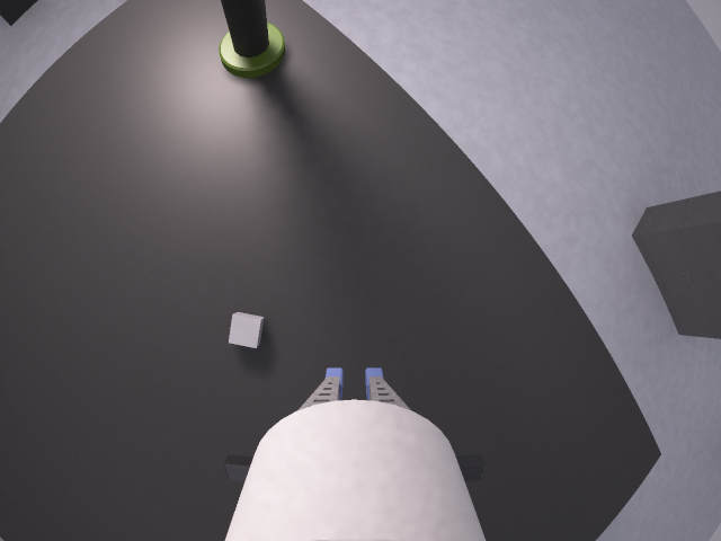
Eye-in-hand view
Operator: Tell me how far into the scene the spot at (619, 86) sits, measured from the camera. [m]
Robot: 1.389
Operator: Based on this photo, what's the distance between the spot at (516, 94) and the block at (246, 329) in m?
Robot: 1.412
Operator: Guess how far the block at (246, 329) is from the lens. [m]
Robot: 0.373
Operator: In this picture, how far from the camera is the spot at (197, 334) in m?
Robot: 0.394
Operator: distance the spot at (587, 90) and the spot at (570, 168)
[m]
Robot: 0.490
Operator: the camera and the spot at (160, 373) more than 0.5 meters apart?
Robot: No.
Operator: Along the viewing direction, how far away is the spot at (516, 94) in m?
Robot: 1.260
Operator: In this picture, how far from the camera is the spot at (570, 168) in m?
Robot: 1.287
